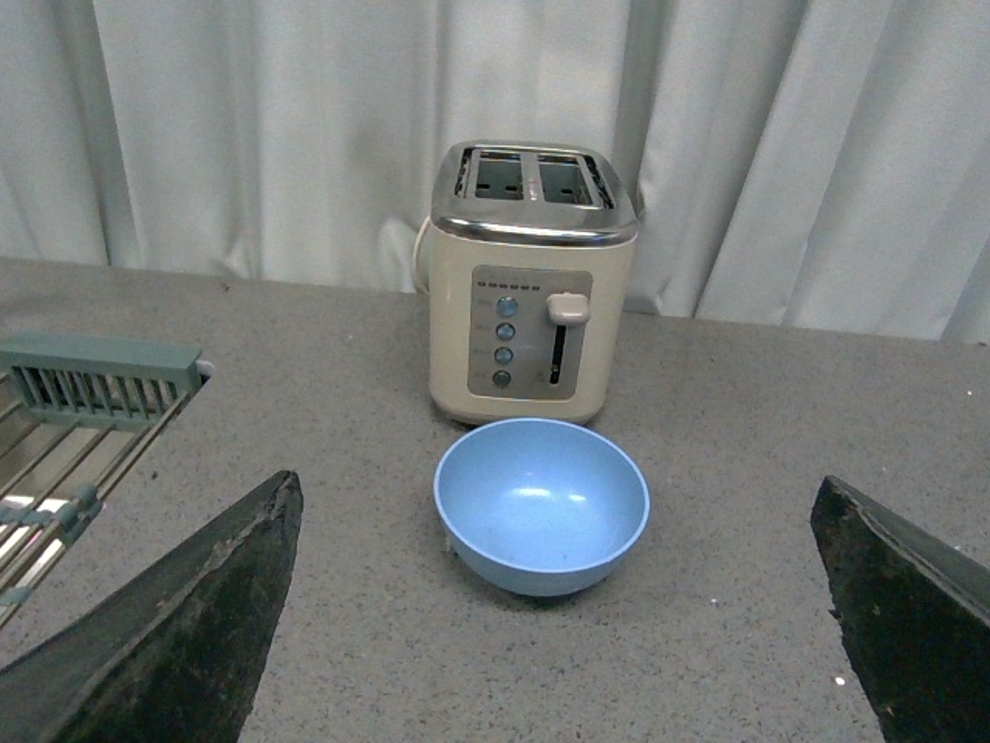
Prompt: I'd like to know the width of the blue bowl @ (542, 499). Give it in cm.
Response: In reality, the blue bowl @ (542, 499) is 13.1 centimetres wide.

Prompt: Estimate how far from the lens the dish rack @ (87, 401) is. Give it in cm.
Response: The distance from the camera to the dish rack @ (87, 401) is 61.0 centimetres.

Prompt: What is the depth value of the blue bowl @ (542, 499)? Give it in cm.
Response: The blue bowl @ (542, 499) has a depth from the camera of 44.8 centimetres.

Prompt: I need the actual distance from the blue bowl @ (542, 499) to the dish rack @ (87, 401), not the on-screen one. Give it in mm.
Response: As the crow flies, the blue bowl @ (542, 499) to the dish rack @ (87, 401) is 473 millimetres.

